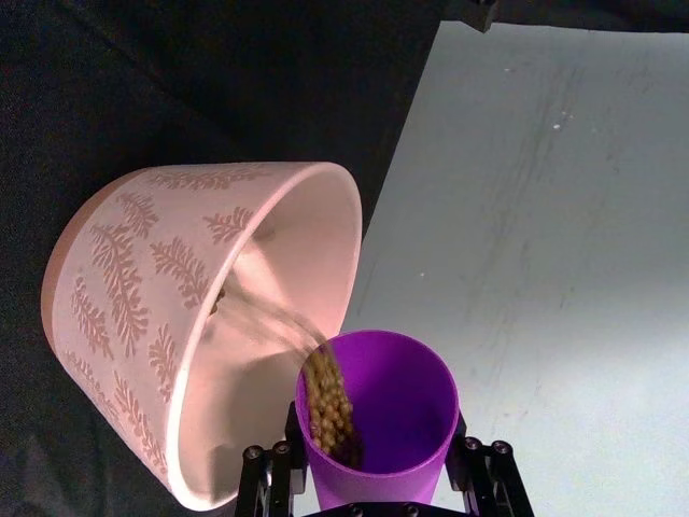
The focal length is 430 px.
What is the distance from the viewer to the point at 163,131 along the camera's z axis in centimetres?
17.9

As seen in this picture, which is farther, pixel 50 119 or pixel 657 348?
pixel 657 348

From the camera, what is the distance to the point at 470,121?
78.1 cm

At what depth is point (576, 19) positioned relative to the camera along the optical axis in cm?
67.4

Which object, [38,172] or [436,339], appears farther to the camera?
[436,339]

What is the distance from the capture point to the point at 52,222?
0.488ft

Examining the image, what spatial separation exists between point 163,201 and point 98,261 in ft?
0.091

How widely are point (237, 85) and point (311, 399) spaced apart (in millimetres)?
156

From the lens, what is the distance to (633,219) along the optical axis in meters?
0.691

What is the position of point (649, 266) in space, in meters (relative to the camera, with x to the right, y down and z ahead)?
(0.493, 0.012, 0.677)

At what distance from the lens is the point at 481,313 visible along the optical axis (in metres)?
0.733

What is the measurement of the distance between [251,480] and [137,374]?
0.045 meters

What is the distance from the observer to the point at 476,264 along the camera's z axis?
74.5cm

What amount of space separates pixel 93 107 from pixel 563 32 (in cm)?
85.9

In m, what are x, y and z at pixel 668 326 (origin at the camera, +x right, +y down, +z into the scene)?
(0.510, 0.107, 0.660)

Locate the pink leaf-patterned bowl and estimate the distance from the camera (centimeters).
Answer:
(130,270), 12.6 centimeters

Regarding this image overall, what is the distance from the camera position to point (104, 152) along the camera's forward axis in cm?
15.8

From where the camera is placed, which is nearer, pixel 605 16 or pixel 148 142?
pixel 148 142

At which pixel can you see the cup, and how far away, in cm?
[379,418], 16.9 cm
